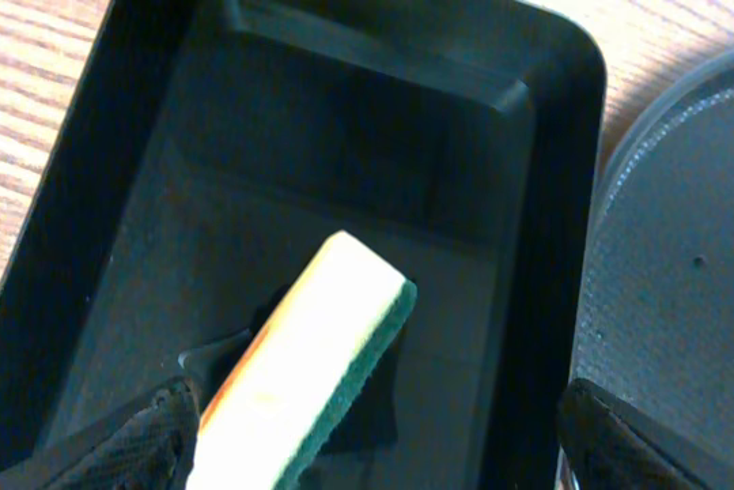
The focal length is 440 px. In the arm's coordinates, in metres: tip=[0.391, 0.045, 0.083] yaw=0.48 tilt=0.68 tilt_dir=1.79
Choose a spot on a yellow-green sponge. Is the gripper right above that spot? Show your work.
Yellow-green sponge: pixel (309, 368)
Where the gripper would land: (350, 382)
Gap right in the image ≈ -0.012 m
Gap up in the image ≈ 0.004 m
Image right, in the arm's axes = (cos(yaw), sin(yaw)) = (cos(0.48), sin(0.48)) = (0.887, 0.462)
Image up, in the arm's axes = (-sin(yaw), cos(yaw)) = (-0.462, 0.887)
Move = gap right × image right + gap up × image up = -0.012 × (0.887, 0.462) + 0.004 × (-0.462, 0.887) = (-0.012, -0.002) m
Goal = tip + move = (0.391, 0.045) + (-0.012, -0.002) = (0.379, 0.043) m
Distance to move = √((-0.012)² + (-0.002)²) = 0.012 m
Lined up (within 0.02 m)? 0.012 < 0.02, so yes
